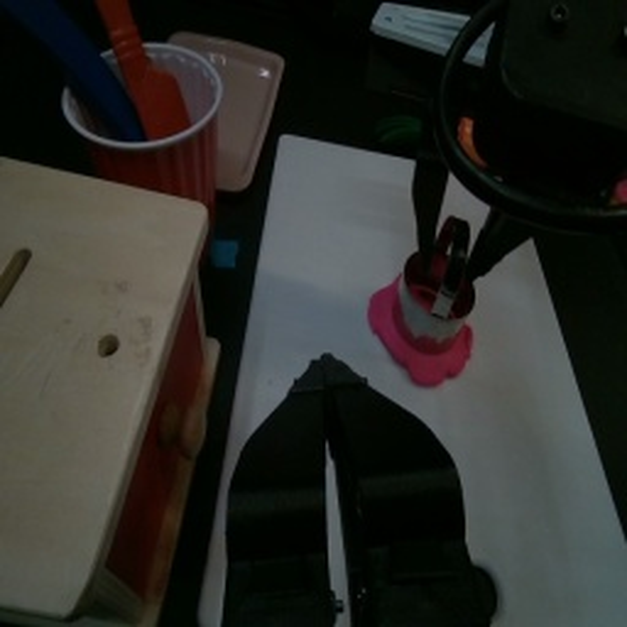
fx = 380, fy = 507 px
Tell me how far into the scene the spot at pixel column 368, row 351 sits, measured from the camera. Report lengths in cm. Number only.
29.5
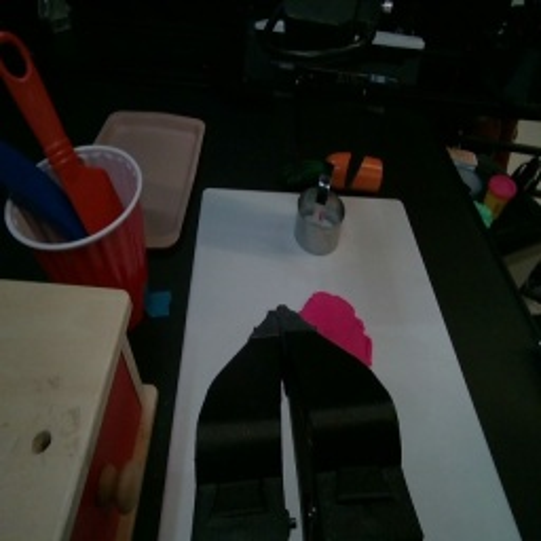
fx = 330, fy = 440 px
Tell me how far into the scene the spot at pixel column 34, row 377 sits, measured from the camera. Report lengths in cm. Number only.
17.4
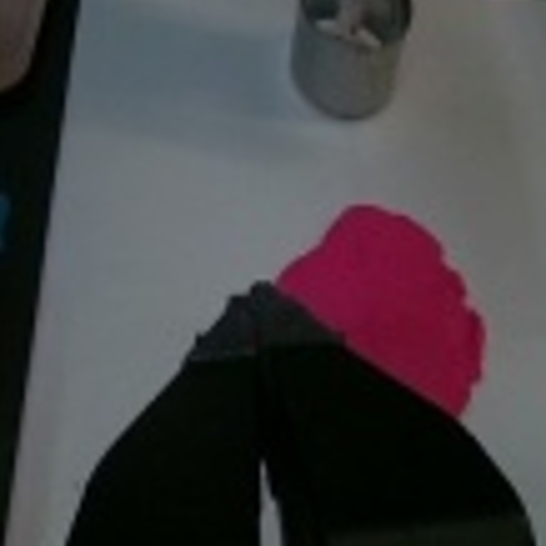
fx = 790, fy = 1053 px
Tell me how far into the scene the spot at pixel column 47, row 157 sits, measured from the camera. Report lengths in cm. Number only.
34.4
